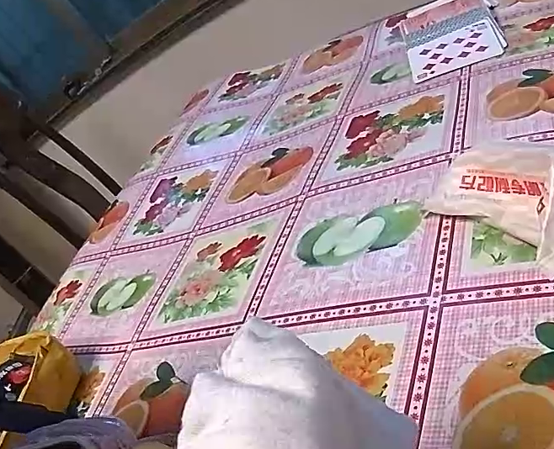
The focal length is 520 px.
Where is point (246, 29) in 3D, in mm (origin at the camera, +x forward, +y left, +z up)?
(1441, 87, 579)

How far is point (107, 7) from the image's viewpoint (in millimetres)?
1726

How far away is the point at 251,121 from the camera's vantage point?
1.978 feet

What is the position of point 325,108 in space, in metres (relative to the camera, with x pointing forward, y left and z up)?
(0.522, -0.048, 0.120)

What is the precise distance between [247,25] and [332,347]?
1.347 meters

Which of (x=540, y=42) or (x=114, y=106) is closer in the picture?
(x=540, y=42)

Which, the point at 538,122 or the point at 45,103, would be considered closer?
the point at 538,122

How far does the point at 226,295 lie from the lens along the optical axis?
1.175 feet

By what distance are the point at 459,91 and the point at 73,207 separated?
1284 millimetres

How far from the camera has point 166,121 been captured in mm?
1758

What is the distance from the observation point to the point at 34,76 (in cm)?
202.1

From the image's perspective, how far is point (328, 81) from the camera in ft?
1.904

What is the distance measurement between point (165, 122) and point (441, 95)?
147.8 cm

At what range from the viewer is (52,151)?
5.600ft

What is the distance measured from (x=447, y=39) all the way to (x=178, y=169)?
12.87 inches

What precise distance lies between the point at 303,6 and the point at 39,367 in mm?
1239

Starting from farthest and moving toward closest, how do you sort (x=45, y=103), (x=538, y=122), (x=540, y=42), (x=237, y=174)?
(x=45, y=103) → (x=237, y=174) → (x=540, y=42) → (x=538, y=122)

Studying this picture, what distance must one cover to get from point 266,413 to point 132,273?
1.312 feet

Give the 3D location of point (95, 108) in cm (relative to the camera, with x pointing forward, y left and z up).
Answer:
(181.7, 65.7, 45.9)

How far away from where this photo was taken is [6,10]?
6.015 feet

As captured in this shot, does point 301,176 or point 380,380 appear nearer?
point 380,380

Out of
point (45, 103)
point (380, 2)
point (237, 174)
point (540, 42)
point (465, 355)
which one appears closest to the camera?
point (465, 355)

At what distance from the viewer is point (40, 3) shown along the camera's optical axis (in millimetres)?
1750
